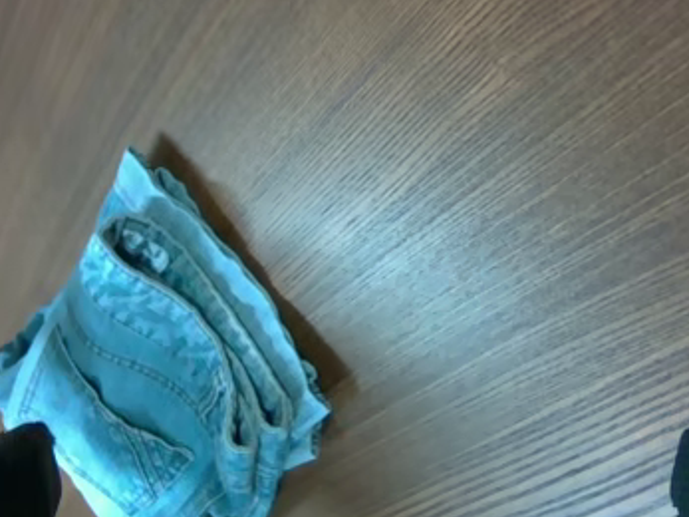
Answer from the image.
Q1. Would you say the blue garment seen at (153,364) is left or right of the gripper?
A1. left

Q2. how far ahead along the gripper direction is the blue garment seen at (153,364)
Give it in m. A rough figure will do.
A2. 0.24

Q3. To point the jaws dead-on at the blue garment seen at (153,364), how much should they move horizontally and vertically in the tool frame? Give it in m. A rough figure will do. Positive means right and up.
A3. -0.13, -0.16

